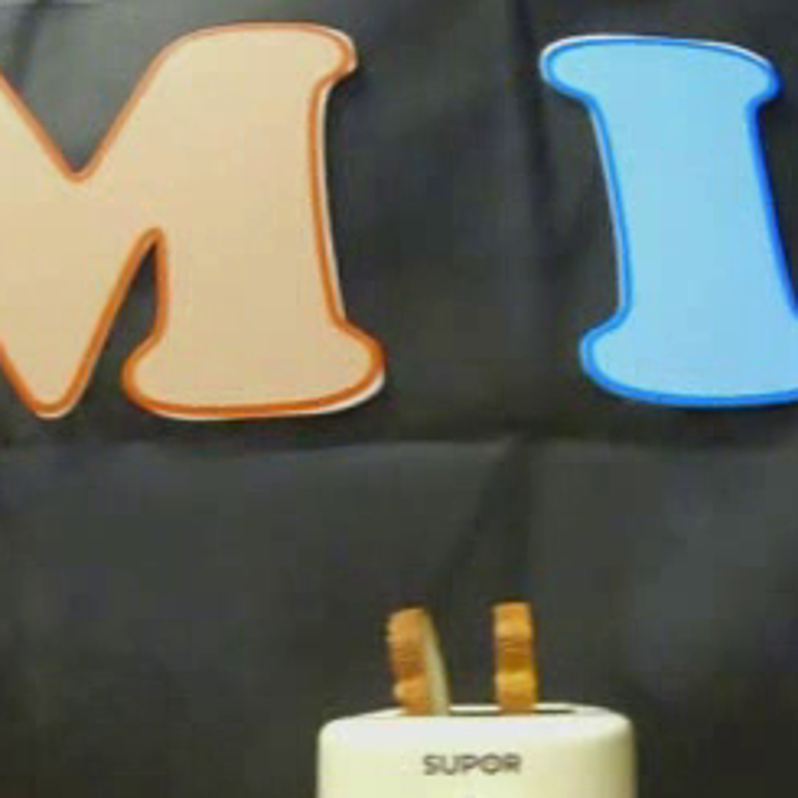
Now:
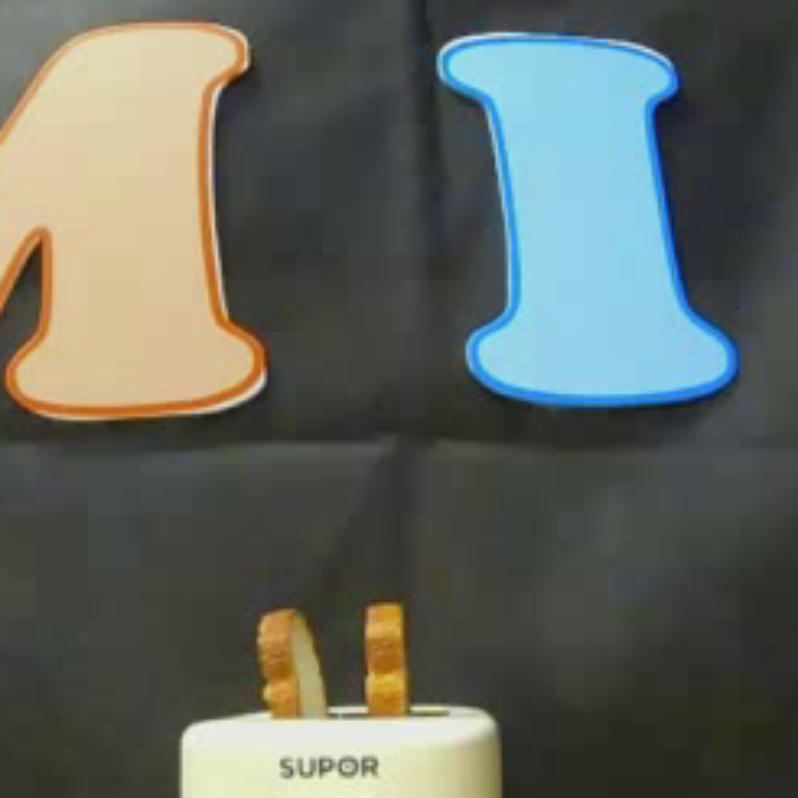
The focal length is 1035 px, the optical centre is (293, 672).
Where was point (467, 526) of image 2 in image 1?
[585, 525]
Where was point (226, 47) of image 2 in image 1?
[330, 48]
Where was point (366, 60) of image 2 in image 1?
[471, 60]
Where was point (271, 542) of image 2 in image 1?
[391, 541]
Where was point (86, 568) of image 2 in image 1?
[207, 567]
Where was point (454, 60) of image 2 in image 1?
[556, 61]
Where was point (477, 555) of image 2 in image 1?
[595, 554]
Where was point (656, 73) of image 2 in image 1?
[756, 74]
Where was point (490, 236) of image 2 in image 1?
[600, 236]
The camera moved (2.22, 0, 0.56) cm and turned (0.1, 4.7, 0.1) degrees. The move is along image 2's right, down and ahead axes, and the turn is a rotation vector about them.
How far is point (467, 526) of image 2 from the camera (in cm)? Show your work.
Match in image 1: (585, 525)
Lens distortion: too large to triangulate
Depth ≈ 62.0 cm
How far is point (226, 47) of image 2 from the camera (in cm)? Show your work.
Match in image 1: (330, 48)
Lens distortion: too large to triangulate
Depth ≈ 60.5 cm
